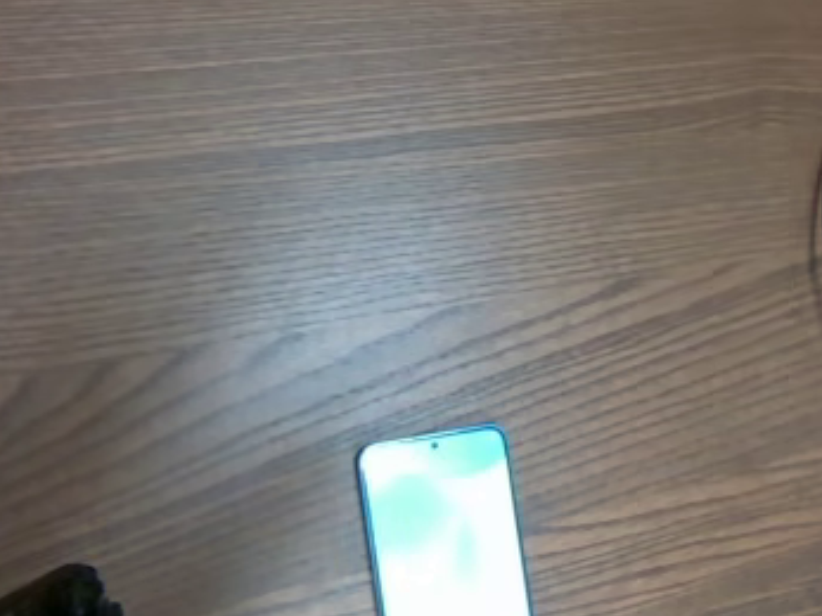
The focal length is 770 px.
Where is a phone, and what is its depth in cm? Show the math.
Position in the image: (434, 479)
Edge pixels: (379, 607), (527, 585)
Apparent size = sqrt((527 - 379)^2 + (607 - 585)^2) = 150 px
Actual size: about 7.4 cm
Distance from the camera = focal length * actual size / apparent size = 770 * 7.4 / 150 = 38.0 cm
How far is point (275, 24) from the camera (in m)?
0.385
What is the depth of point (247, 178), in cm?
37.3
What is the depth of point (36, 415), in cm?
33.6
